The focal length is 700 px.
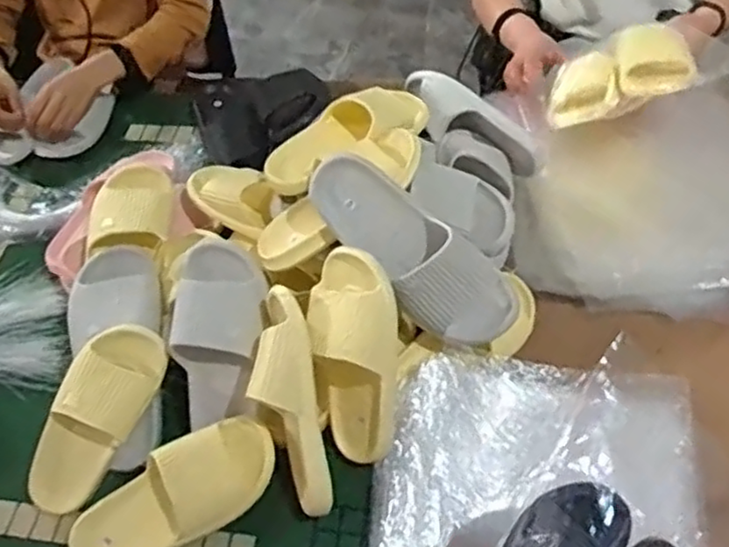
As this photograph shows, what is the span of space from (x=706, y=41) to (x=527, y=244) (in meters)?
0.474

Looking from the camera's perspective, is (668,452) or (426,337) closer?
(668,452)

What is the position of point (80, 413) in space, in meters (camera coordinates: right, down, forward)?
(-0.320, 0.157, 0.783)

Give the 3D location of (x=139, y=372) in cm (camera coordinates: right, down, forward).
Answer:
(-25.7, 11.4, 79.7)

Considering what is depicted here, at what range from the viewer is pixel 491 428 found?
798 millimetres

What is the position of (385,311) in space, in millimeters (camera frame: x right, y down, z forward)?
(22, 41, 752)

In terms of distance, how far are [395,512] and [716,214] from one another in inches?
24.81

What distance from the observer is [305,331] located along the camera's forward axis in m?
0.757

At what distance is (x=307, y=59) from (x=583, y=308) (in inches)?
58.94

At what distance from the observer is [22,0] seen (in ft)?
4.121

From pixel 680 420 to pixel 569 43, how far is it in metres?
0.759

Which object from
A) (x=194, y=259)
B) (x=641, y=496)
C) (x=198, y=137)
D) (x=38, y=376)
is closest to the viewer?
(x=641, y=496)

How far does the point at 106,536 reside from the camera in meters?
0.773

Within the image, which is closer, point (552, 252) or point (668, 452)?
point (668, 452)

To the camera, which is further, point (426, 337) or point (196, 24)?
point (196, 24)

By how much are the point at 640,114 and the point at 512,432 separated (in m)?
0.591

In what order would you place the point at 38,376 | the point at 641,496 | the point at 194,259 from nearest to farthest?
1. the point at 641,496
2. the point at 194,259
3. the point at 38,376

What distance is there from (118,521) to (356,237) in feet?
1.364

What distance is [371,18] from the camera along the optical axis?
2240 millimetres

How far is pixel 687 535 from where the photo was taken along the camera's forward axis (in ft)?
2.342

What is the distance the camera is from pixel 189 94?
1.262 meters

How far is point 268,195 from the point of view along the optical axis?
35.66 inches

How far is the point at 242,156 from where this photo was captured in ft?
3.399
